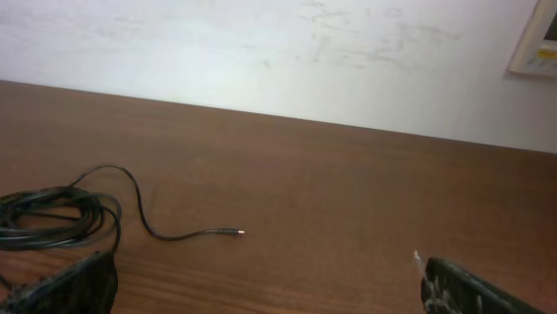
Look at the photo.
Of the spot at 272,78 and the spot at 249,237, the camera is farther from the spot at 272,78.
